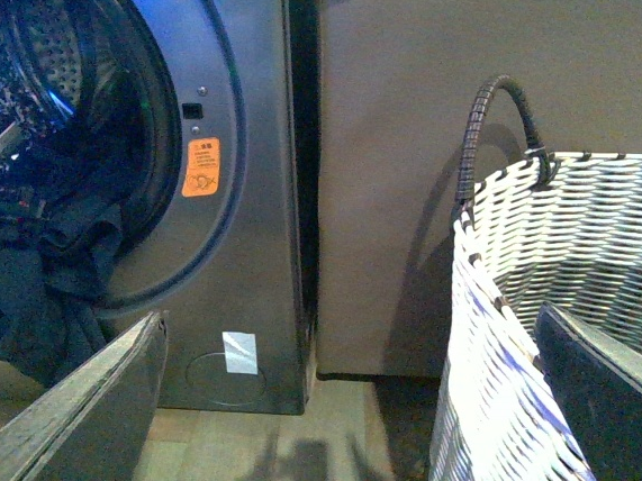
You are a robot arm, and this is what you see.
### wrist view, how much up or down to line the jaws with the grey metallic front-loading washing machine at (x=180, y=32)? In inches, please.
0.6 in up

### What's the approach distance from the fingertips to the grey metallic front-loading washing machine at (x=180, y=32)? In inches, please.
12.9 in

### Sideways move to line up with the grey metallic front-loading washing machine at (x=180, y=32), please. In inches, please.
4.5 in to the left

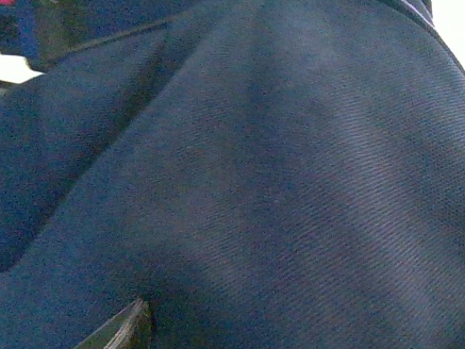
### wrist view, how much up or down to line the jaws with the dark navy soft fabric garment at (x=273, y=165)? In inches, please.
1.2 in up

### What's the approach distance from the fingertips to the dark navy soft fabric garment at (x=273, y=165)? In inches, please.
0.5 in

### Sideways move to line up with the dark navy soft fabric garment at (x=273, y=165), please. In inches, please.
0.4 in to the left

